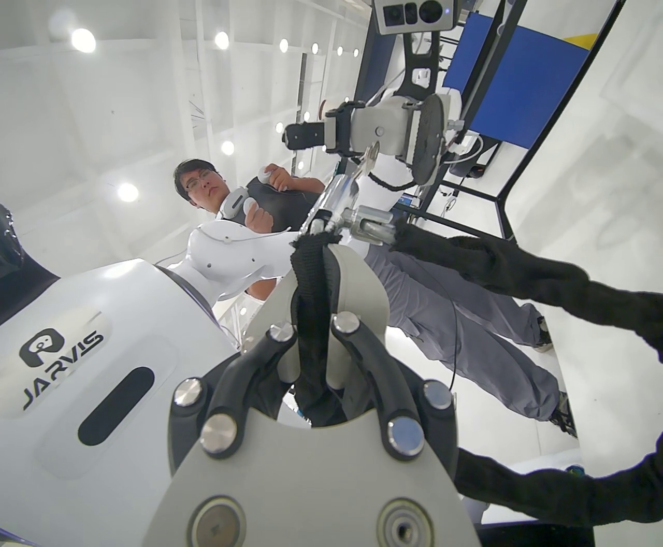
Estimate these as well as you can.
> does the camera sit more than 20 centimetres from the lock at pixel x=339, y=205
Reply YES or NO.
NO
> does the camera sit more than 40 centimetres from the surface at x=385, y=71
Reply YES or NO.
YES
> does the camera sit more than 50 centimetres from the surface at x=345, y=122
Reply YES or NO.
NO
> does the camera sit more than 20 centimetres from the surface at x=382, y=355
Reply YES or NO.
NO
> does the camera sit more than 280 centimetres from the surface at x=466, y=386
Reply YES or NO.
NO
